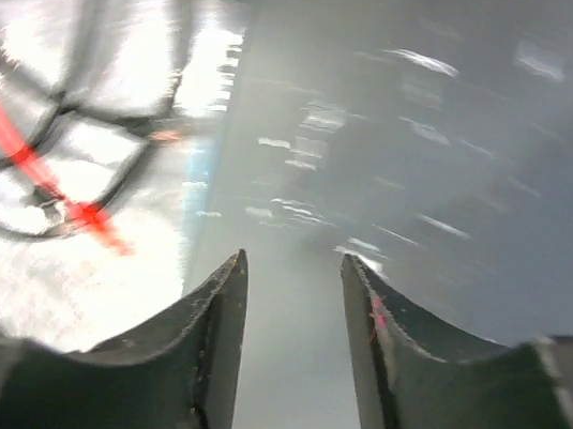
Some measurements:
**Guess how far the surface at (299,171) is from the lens. (in inches) Just the number.**
7

**Estimate the real-world distance between the surface at (234,24) and the surface at (20,61). (in inches) Just the number.**
5

**please estimate depth for the surface at (189,13)
(in inches) Just the number.**
8

**Less than 10 inches between the lens and the surface at (234,24)? Yes or no?**
Yes

**What's the camera's distance to the surface at (485,216) in inches? Just the number.**
6

